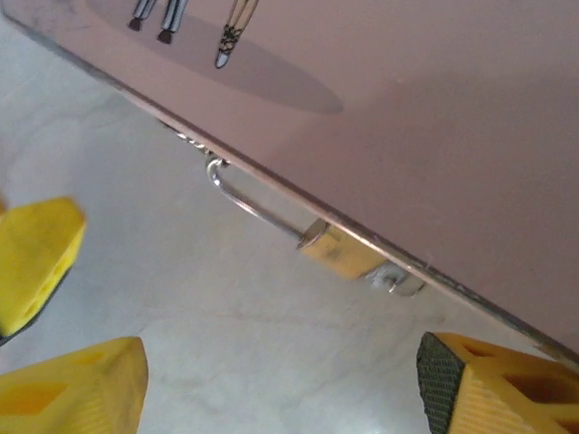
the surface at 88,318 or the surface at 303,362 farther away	the surface at 88,318
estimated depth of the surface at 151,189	23.4 cm
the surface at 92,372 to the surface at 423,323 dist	12.3 cm
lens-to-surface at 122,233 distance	24.7 cm
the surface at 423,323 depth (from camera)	15.6 cm
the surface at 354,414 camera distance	17.0 cm
